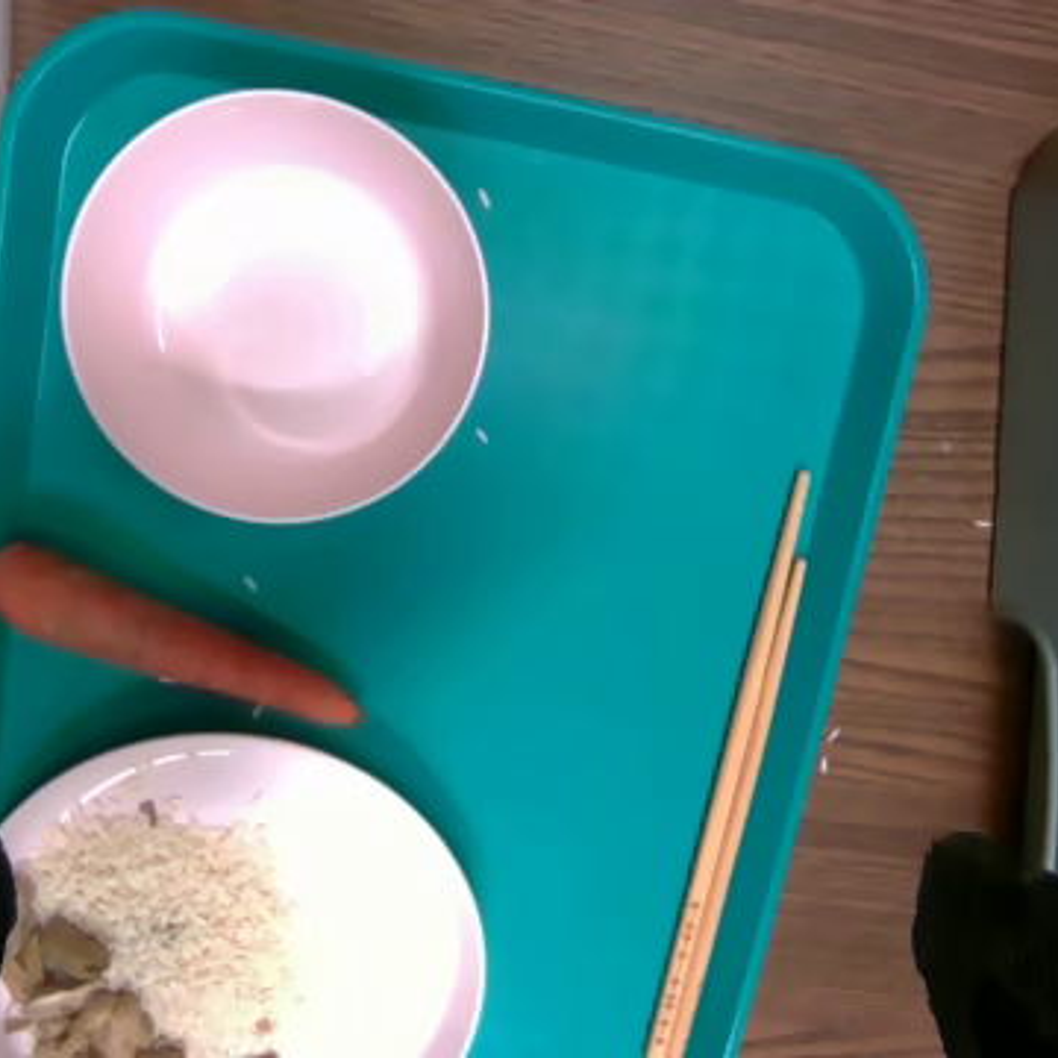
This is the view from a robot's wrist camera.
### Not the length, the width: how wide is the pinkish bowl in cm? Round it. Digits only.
12

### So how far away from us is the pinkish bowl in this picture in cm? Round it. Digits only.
31

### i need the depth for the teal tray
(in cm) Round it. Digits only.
34

